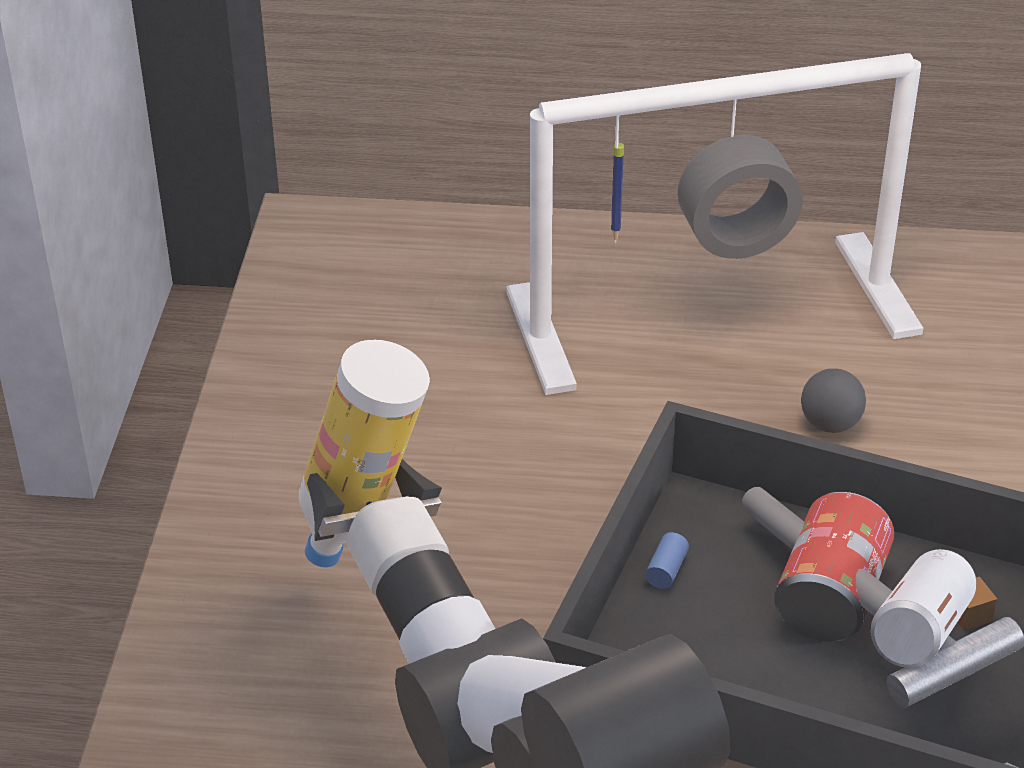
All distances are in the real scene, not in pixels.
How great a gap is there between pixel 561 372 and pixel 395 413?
401 mm

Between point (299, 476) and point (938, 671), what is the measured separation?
605mm

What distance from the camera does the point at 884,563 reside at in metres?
1.66

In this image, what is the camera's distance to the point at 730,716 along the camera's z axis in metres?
1.52

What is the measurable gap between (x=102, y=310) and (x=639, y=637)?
1.27 metres

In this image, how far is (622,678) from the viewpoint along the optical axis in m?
1.21

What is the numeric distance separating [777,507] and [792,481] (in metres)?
0.06

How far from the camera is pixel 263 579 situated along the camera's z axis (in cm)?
170.0

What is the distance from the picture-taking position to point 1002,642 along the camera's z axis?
1519 mm

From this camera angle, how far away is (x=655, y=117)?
3414 mm

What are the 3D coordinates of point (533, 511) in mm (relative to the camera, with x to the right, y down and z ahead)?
(19, 112, 1761)

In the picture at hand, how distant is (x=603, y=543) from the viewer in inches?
63.99

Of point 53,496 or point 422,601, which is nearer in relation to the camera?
point 422,601

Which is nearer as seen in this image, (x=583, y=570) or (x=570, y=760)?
(x=570, y=760)

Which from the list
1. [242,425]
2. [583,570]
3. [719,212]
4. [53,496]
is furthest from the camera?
[719,212]

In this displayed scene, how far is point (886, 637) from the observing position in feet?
4.92

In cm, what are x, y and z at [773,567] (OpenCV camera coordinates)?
(22.2, 15.6, 170.3)
